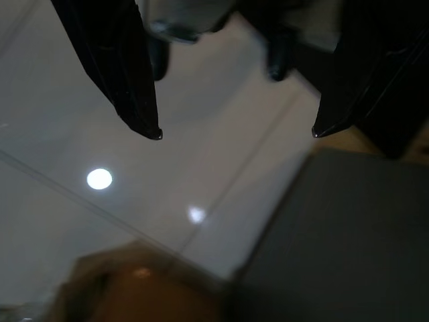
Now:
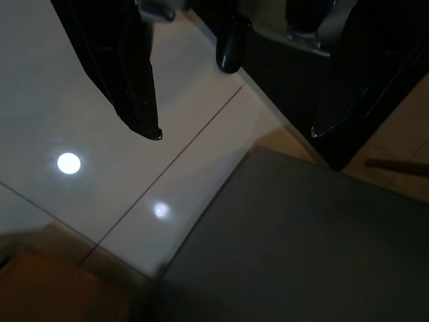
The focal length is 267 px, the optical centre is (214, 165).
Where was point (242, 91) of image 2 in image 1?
[300, 97]
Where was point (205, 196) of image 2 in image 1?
[271, 200]
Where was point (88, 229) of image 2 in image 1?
[169, 241]
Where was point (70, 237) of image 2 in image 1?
[155, 249]
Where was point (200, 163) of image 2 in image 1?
[264, 170]
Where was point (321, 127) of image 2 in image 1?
on the gripper
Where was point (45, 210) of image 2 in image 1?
[133, 227]
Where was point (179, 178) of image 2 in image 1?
[247, 186]
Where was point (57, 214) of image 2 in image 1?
[142, 229]
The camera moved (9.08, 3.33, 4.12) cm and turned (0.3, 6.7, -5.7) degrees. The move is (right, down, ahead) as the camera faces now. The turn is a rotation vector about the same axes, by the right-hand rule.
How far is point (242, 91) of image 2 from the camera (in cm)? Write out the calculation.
Match in image 1: (300, 97)
Lens distortion: small
Corrected for the turn = (300, 97) rotated by (-0.3, -6.7, 5.7) degrees = (273, 108)
Parallax in x = 273 - 242 = 31 px
Pixels from centre = 273 - 214 = 59 px
Depth = (focal length * move right - pixels from centre * move ahead) / parallax = (267 * 9.08 - 59 * 4.12) / 31 = (2424.36 - 243.08) / 31 = 2181.28 / 31 = 70.4 cm
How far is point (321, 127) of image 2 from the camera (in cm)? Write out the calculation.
Match in image 1: it moves with the camera, so can't triangulate
Depth ~ 10.9 cm
